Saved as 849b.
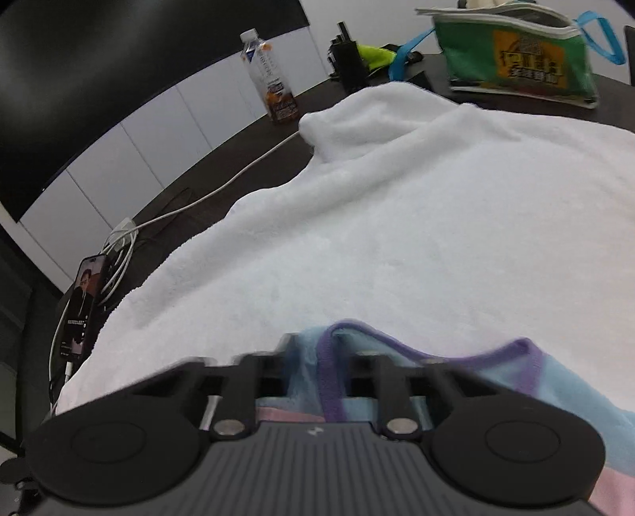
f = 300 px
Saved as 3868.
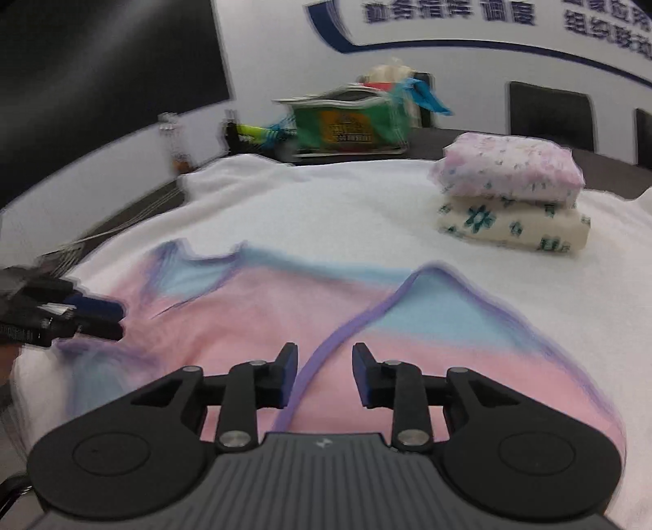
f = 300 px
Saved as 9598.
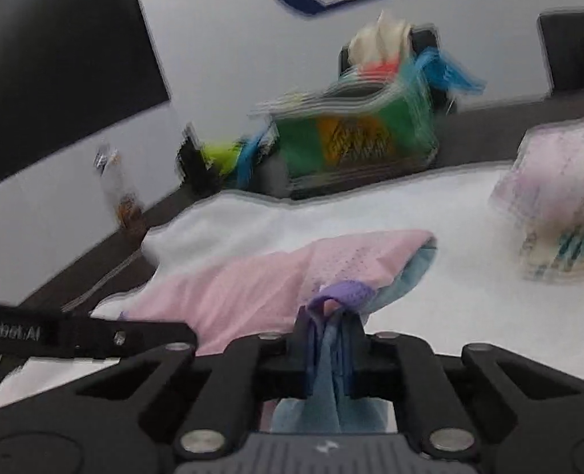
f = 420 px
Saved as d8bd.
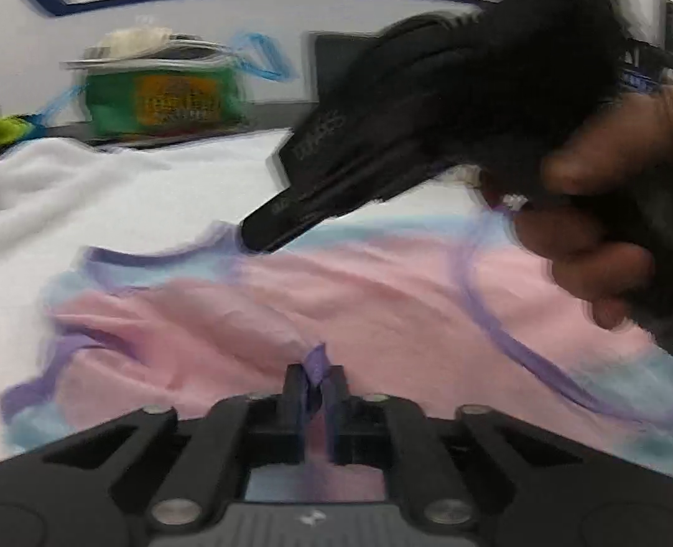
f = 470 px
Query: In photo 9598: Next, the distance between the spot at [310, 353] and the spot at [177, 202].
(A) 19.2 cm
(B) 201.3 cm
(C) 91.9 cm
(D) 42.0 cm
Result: C
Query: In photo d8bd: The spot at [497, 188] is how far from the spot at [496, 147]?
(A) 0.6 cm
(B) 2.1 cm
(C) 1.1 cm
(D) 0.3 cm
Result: B
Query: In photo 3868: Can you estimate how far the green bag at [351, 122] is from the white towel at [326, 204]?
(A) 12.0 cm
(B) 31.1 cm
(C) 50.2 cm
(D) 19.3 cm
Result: B
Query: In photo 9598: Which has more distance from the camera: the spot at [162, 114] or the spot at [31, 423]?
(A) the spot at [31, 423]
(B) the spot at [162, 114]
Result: B
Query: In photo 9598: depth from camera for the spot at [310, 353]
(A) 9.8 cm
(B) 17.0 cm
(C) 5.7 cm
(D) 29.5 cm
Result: A
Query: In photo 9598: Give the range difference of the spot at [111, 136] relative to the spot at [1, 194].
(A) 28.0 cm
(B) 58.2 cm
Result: B
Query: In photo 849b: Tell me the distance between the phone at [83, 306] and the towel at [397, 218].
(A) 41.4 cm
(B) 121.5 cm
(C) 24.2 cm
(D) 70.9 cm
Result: A
